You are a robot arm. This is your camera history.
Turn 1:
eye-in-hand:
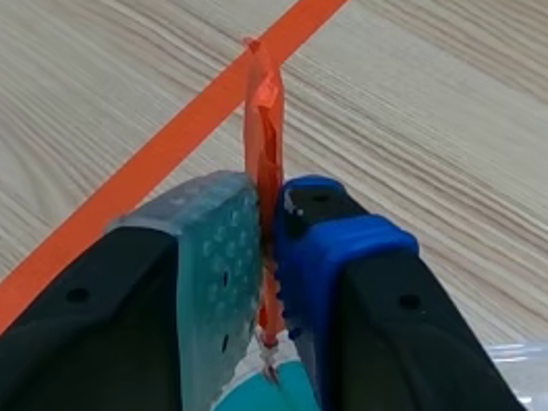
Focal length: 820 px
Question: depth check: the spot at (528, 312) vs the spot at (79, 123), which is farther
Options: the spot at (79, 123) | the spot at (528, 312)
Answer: the spot at (79, 123)

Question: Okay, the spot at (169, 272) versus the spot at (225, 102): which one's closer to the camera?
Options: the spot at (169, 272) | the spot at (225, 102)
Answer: the spot at (169, 272)

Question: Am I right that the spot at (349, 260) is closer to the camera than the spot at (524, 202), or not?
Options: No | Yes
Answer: Yes

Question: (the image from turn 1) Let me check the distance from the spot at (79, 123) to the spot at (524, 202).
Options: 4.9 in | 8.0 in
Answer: 8.0 in

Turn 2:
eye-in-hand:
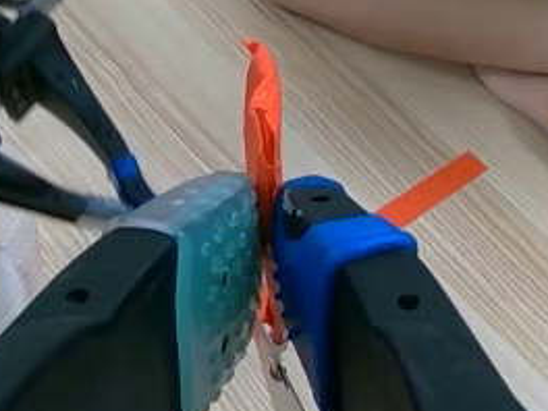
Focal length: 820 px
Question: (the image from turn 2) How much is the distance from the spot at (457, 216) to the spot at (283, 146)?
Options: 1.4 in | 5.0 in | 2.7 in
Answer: 5.0 in

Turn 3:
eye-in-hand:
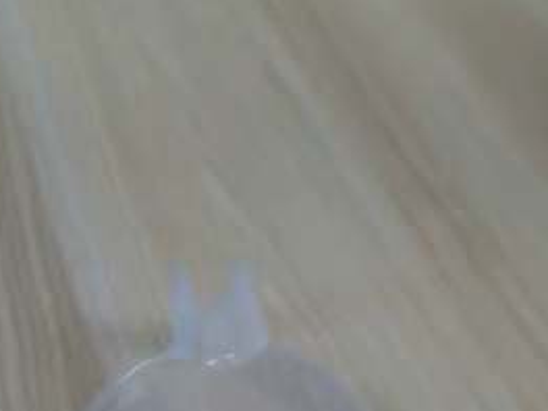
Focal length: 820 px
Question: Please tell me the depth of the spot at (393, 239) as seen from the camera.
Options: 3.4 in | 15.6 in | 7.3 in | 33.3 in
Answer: 15.6 in

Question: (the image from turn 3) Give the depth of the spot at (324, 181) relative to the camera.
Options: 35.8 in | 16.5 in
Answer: 16.5 in

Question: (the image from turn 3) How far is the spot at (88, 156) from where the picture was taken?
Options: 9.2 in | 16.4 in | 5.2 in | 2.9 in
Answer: 16.4 in

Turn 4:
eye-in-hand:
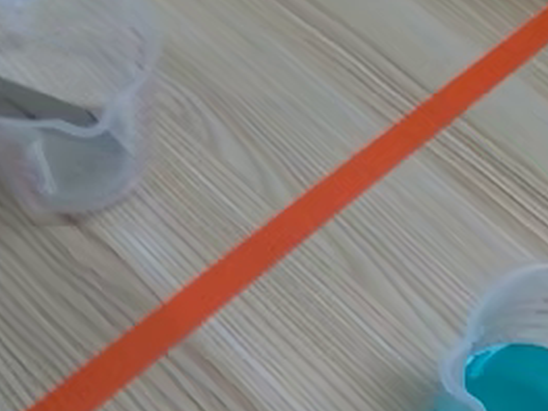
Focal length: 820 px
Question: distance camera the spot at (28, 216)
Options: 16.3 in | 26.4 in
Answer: 16.3 in

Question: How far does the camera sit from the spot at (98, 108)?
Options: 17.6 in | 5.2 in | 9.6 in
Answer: 17.6 in

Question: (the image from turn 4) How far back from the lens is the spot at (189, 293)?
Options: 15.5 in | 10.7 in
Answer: 15.5 in

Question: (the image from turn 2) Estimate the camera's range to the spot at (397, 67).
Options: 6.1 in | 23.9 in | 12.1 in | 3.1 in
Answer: 23.9 in

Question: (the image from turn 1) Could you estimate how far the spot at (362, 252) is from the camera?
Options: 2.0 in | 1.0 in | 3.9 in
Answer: 3.9 in

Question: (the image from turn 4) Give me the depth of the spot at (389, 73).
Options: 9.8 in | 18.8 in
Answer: 18.8 in

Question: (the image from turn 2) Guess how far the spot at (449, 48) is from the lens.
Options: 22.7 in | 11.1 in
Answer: 22.7 in

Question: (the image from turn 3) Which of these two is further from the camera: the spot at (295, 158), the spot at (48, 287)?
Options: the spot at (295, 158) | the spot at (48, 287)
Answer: the spot at (295, 158)

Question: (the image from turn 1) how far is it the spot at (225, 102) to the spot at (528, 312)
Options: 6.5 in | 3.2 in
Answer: 6.5 in

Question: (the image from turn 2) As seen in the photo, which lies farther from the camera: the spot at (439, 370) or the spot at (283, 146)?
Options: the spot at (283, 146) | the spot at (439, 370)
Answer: the spot at (283, 146)

